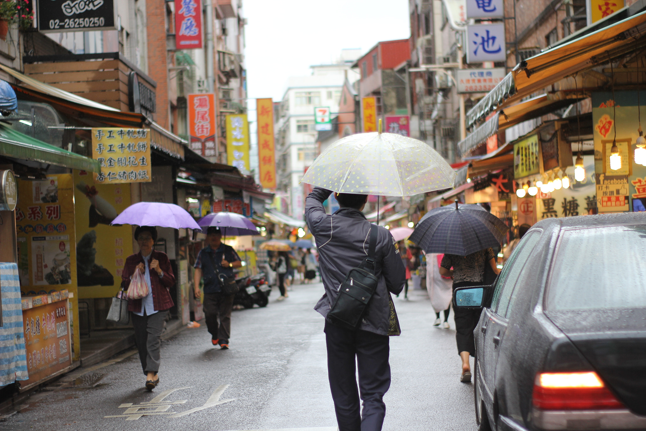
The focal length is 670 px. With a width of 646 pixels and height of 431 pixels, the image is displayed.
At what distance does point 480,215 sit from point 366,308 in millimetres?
3427

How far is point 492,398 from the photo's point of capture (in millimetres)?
3092

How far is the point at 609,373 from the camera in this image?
240 cm

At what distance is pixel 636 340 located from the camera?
2406 mm

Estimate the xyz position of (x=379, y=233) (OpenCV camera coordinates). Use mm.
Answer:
(358, 116, 4207)

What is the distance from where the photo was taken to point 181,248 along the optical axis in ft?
48.1

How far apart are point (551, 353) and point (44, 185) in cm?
801

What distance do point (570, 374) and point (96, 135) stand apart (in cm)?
844

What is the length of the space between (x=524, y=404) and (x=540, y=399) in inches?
3.6

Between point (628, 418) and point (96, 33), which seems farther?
point (96, 33)

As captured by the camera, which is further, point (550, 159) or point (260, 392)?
point (550, 159)

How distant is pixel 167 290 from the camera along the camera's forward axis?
767 centimetres

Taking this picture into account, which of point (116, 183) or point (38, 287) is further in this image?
point (116, 183)

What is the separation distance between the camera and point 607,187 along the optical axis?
8.84 metres

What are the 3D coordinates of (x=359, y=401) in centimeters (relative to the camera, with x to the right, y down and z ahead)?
(24, 123, 441)

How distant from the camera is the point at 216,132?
99.8 feet

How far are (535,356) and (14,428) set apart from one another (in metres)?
5.07

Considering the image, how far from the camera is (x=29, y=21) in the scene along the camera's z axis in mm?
10500

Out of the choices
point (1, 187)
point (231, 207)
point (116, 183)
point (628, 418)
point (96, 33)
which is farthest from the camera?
point (231, 207)

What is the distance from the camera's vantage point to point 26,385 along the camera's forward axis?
7273 millimetres

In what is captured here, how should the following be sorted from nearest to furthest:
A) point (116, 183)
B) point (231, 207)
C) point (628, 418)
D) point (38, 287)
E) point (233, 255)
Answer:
point (628, 418)
point (38, 287)
point (233, 255)
point (116, 183)
point (231, 207)

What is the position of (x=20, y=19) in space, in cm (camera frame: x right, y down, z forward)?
(-471, -306, 1038)

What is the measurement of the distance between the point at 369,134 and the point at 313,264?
118ft
